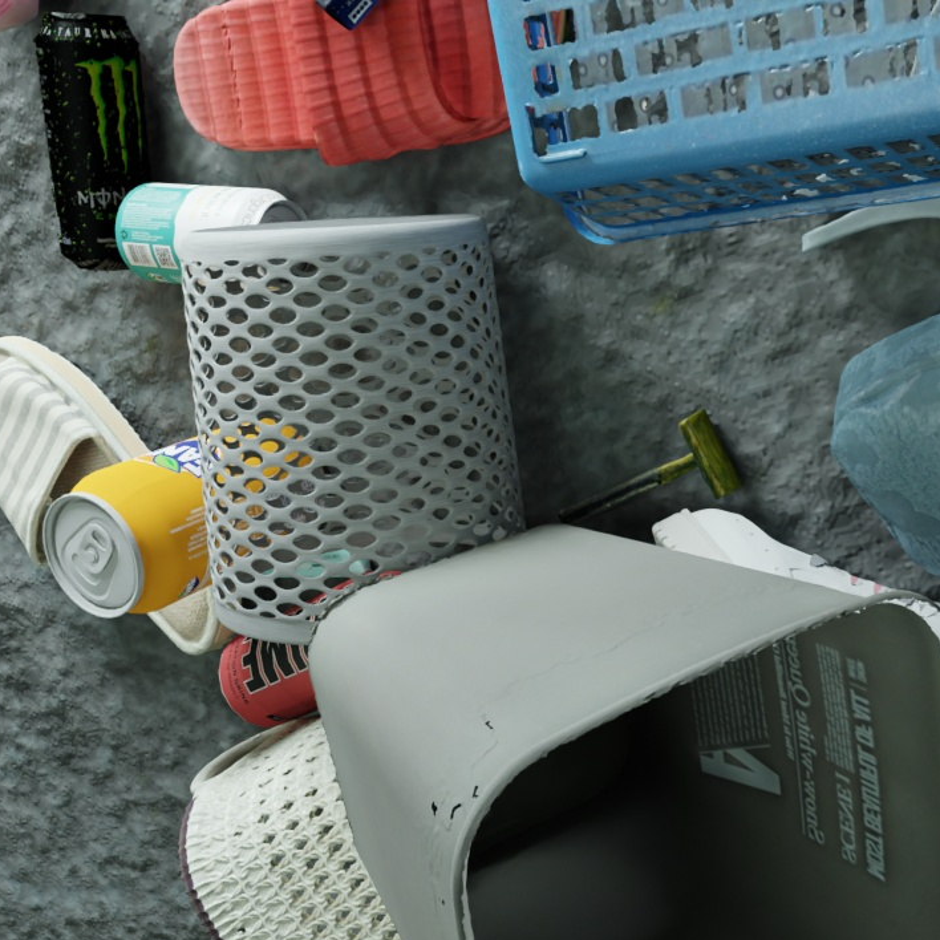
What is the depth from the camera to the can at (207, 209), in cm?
66.7
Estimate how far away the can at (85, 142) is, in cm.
68.6
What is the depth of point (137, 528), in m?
0.635
